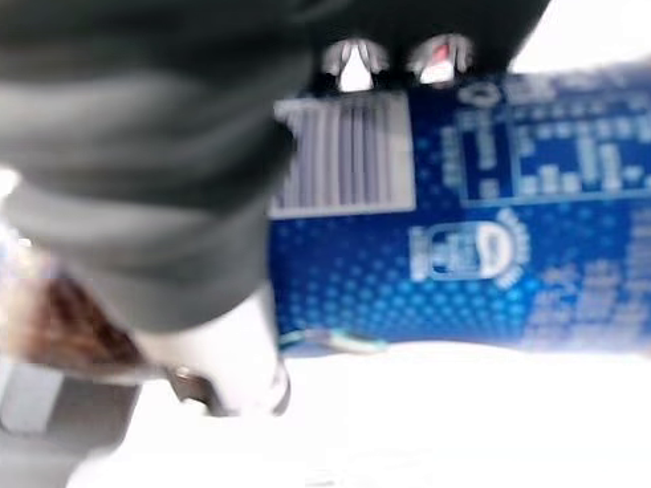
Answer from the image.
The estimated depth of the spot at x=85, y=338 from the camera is 9.4 centimetres.
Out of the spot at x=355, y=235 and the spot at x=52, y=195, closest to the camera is the spot at x=52, y=195.
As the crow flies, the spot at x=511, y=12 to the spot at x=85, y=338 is 11.2 centimetres.
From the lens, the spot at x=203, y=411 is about 9.0 centimetres away.
